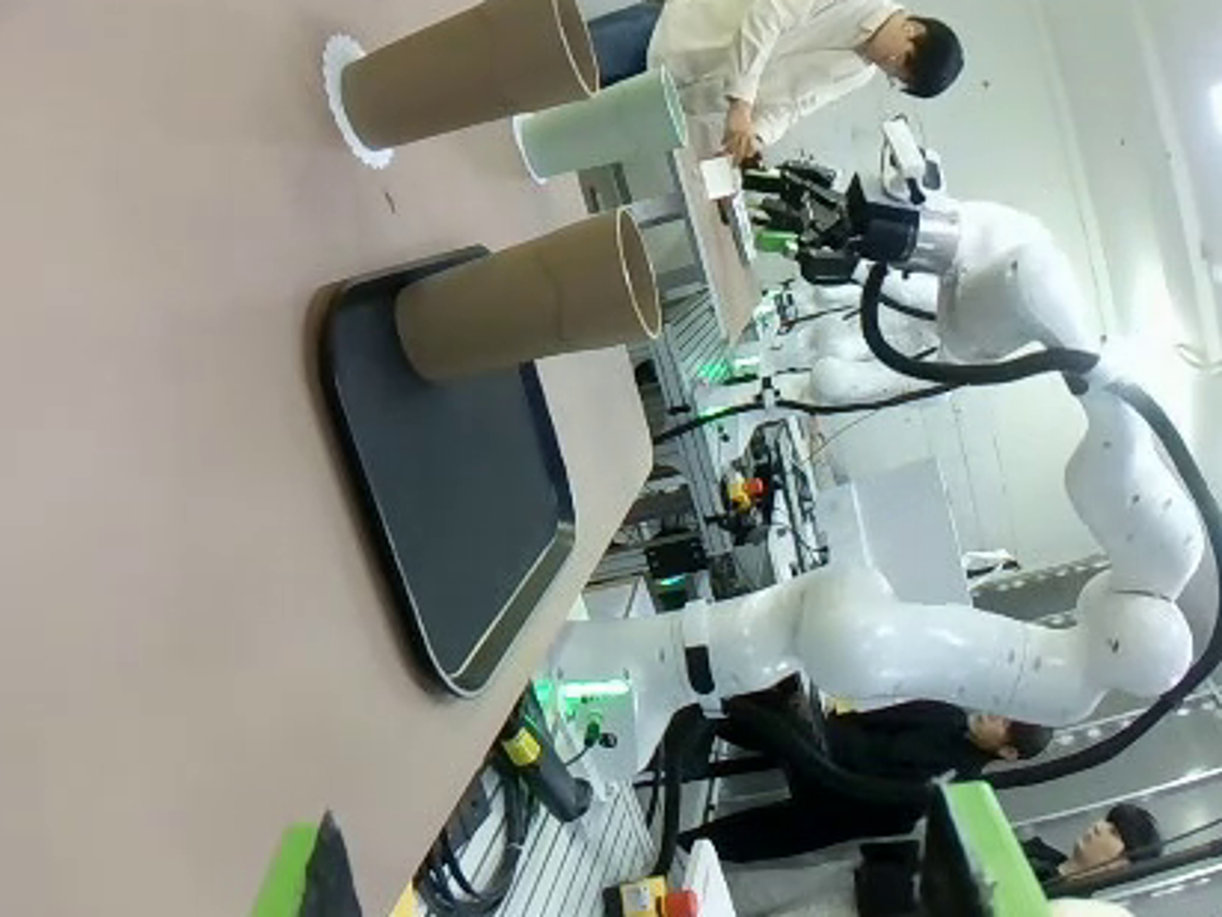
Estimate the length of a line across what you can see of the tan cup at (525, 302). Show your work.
True size ≈ 7.0 cm
Edge pixels: (514, 248), (538, 358)
Size in the image = √((538 − 514)² + (358 − 248)²) = 113 px
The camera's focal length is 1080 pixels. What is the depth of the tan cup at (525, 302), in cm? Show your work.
Distance = focal length × true size / size in the image = 1080 × 7.0 / 113 = 66.9 cm
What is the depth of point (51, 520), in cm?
35.2
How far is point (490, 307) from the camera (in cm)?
65.3
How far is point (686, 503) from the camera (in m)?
2.88
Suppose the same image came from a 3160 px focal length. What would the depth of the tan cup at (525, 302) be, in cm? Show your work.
Distance = focal length × true size / size in the image = 3160 × 7.0 / 113 = 195.8 cm
